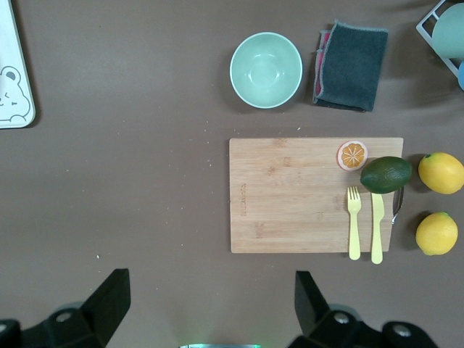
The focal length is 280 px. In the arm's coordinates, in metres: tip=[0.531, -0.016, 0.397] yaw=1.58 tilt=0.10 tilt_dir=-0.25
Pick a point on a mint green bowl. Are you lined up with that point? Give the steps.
Mint green bowl: at (266, 67)
Spot straight below the gripper: (231, 163)
Gap right in the picture ≈ 0.065 m
Gap up in the picture ≈ 0.175 m
Picture right, in the arm's axes = (cos(yaw), sin(yaw)) = (cos(1.58), sin(1.58)) = (-0.009, 1.000)
Picture up, in the arm's axes = (-sin(yaw), cos(yaw)) = (-1.000, -0.009)
Move = gap right × picture right + gap up × picture up = 0.065 × (-0.009, 1.000) + 0.175 × (-1.000, -0.009) = (-0.176, 0.063) m
Goal = tip + move = (0.531, -0.016) + (-0.176, 0.063) = (0.355, 0.047) m
Length of the move = √((-0.176)² + 0.063²) = 0.187 m
Lined up (within 0.02 m)? 0.187 ≥ 0.02, so no
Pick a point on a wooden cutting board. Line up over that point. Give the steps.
Wooden cutting board: at (288, 184)
Spot straight below the gripper: (231, 163)
Gap right in the picture ≈ 0.112 m
Gap up in the picture ≈ -0.042 m
Picture right, in the arm's axes = (cos(yaw), sin(yaw)) = (cos(1.58), sin(1.58)) = (-0.009, 1.000)
Picture up, in the arm's axes = (-sin(yaw), cos(yaw)) = (-1.000, -0.009)
Move = gap right × picture right + gap up × picture up = 0.112 × (-0.009, 1.000) + (-0.042) × (-1.000, -0.009) = (0.041, 0.112) m
Goal = tip + move = (0.531, -0.016) + (0.041, 0.112) = (0.572, 0.096) m
Length of the move = √(0.041² + 0.112²) = 0.119 m
Already lined up (within 0.02 m)? 0.119 ≥ 0.02, so no
